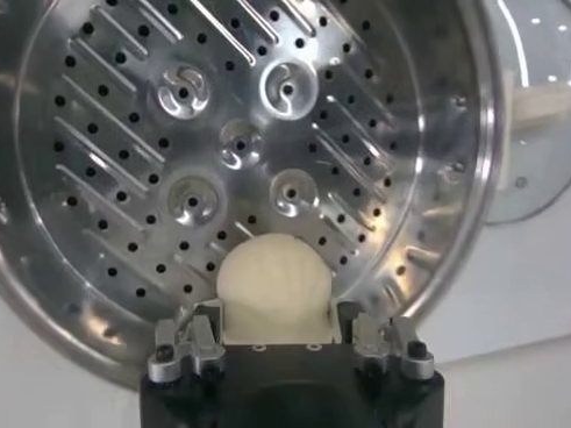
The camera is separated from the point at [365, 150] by 291 millimeters.
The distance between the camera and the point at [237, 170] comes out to 268 millimeters.
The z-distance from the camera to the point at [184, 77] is 249 millimeters.
